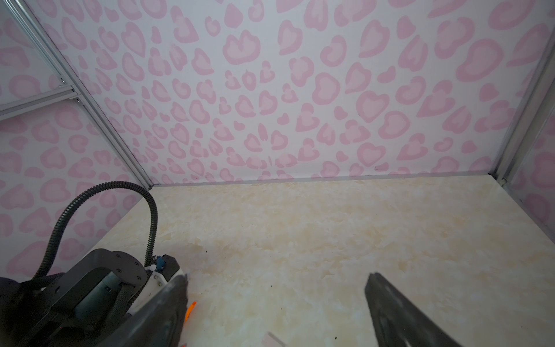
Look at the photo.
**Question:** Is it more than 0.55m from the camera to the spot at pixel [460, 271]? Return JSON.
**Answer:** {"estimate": false}

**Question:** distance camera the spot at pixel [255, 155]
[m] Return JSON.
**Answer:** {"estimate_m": 0.655}

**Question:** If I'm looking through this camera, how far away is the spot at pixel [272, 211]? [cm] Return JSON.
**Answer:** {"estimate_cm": 55.2}

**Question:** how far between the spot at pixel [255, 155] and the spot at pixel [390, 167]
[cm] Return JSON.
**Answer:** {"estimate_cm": 41.4}

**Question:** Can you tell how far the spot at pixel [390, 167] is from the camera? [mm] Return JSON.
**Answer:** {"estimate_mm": 565}

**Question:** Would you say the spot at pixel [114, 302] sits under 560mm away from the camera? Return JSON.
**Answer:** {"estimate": true}

